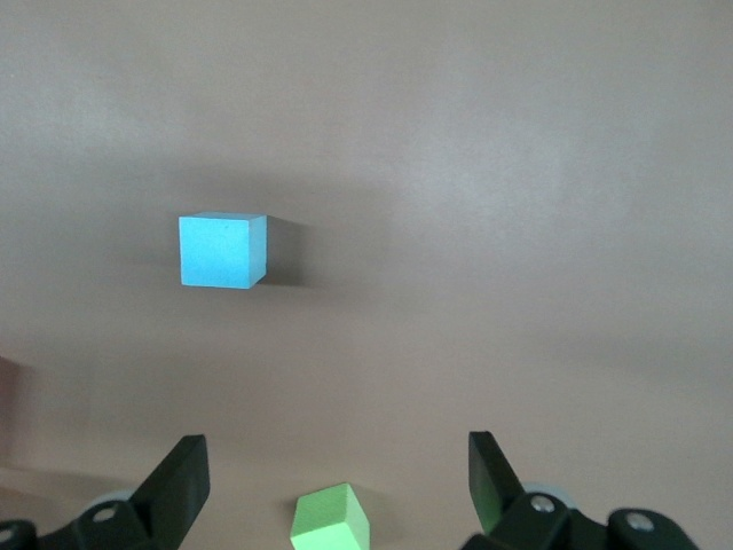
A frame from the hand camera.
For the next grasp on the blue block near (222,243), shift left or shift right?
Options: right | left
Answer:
left
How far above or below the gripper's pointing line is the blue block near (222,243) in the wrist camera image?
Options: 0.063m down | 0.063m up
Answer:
0.063m up
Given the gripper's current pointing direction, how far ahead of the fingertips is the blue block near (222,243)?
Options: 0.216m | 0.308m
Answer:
0.216m
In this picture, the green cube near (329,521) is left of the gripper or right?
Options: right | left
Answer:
left
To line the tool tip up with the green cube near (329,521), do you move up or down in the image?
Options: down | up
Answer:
down
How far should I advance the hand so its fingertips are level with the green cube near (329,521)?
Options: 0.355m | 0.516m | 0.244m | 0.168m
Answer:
0.244m
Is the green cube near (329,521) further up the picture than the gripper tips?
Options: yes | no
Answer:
no
